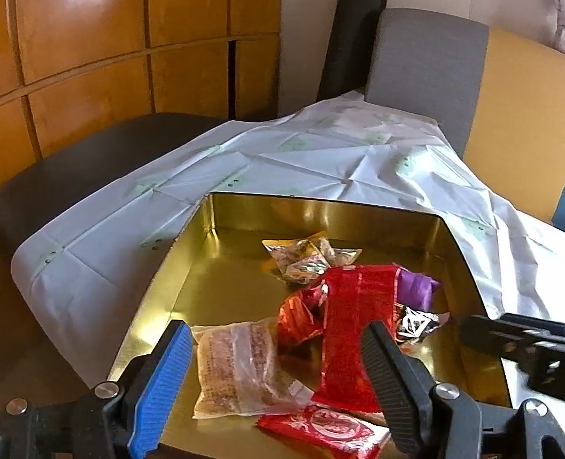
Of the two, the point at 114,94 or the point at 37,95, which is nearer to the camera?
the point at 37,95

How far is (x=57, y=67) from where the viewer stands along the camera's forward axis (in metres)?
0.56

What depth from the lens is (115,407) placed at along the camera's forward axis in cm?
6.7

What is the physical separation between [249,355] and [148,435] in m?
0.17

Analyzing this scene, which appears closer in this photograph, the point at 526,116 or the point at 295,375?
the point at 295,375

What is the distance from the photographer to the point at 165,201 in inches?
17.47

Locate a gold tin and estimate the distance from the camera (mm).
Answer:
(230,281), 329 mm

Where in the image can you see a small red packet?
[329,436]

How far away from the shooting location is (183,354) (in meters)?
0.10

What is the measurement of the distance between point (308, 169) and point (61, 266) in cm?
38.7

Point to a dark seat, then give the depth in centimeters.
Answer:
[80, 179], 50.1 centimeters

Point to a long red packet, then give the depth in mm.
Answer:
(350,340), 217 mm

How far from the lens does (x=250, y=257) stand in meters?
0.36

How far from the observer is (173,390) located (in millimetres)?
90

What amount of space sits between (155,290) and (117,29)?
0.77 m

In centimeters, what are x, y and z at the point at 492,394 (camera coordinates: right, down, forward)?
(15.8, 12.2, 18.7)

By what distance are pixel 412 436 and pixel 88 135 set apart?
2.921 ft

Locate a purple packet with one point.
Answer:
[417,292]

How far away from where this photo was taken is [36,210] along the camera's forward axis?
1.384ft

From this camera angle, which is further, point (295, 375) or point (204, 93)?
point (204, 93)

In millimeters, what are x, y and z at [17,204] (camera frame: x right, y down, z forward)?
(-460, -46, 436)

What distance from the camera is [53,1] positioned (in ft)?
1.52
